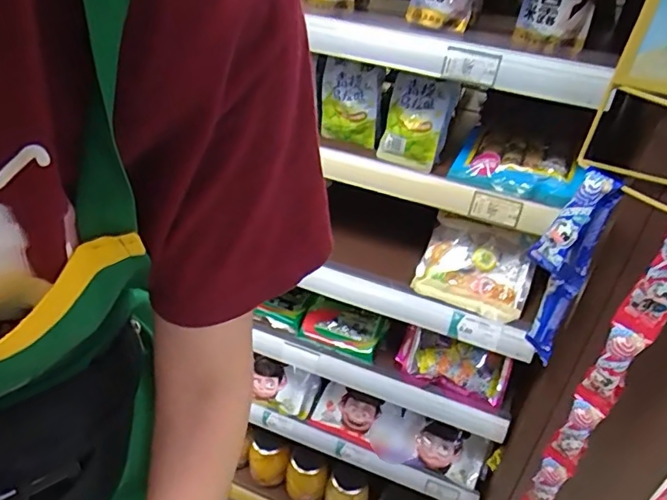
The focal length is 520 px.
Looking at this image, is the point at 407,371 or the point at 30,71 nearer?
the point at 30,71

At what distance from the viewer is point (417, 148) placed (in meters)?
0.70

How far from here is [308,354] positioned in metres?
0.92

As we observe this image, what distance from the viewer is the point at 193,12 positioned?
21.1 cm

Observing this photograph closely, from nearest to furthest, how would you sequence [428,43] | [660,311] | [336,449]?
1. [660,311]
2. [428,43]
3. [336,449]

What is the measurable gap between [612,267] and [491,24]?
0.47 m

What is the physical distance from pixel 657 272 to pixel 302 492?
89.4cm

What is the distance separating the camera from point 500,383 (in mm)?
826

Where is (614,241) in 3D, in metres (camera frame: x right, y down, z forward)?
(0.317, -0.010, 0.591)

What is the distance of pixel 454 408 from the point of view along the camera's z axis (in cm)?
84.8

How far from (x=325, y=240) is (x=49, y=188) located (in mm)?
195

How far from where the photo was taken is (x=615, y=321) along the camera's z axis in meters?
0.55

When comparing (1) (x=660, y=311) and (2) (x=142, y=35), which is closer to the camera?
(2) (x=142, y=35)

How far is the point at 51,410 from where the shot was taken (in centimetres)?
36.6

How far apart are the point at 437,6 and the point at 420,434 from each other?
29.16 inches

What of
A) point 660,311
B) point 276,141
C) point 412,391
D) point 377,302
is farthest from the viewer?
point 412,391

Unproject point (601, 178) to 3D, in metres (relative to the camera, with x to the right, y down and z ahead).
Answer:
(0.261, -0.069, 0.510)

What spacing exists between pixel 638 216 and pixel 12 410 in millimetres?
576

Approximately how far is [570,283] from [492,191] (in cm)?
15.7

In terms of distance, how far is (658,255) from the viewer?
49.2 centimetres

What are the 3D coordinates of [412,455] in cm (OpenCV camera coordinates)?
(14.9, 38.9, 99.0)

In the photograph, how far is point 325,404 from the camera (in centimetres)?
104.6

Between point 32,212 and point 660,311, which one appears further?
point 660,311
